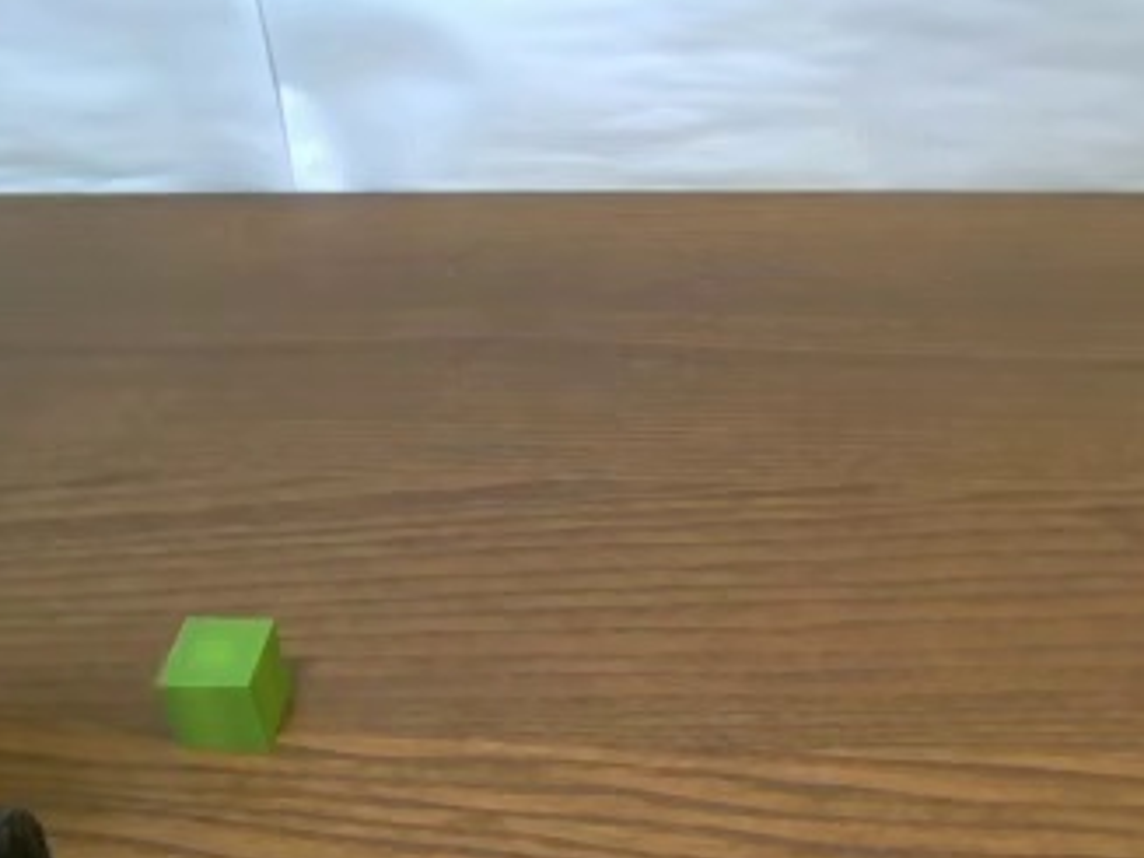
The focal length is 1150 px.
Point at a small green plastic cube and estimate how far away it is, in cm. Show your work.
Location: (222, 684)
Endpoints: (159, 684), (288, 684)
Size in pixels = 288 − 159 = 129 px
Physical size ≈ 3.5 cm
Depth = focal length × physical size ÷ size in pixels = 1150 × 3.5 ÷ 129 = 31.2 cm
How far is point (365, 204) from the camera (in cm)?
62.4
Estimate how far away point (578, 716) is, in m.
0.332
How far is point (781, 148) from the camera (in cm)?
61.4
